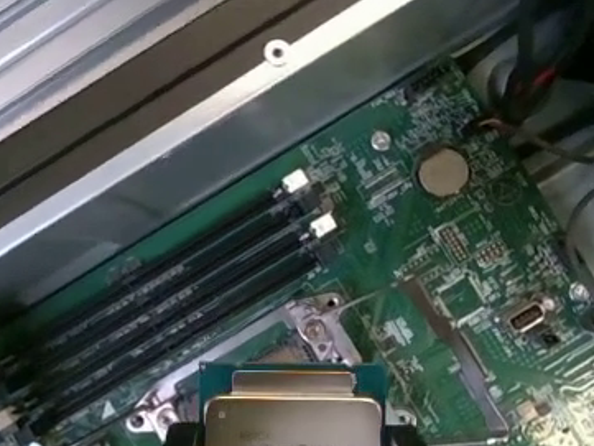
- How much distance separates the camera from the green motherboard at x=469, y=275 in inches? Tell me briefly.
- Maybe 10.7 inches.
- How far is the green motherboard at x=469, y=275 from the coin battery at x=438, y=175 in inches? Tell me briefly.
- Roughly 1.7 inches in a straight line.
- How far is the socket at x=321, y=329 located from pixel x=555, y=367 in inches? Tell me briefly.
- Best guess: 3.8 inches.
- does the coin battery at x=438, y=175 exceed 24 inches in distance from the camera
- No
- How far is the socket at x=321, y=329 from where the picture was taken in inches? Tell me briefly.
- Somewhere near 10.3 inches.
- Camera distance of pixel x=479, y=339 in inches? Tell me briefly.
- 10.7 inches, roughly.
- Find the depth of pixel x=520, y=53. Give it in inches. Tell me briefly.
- Around 9.2 inches.
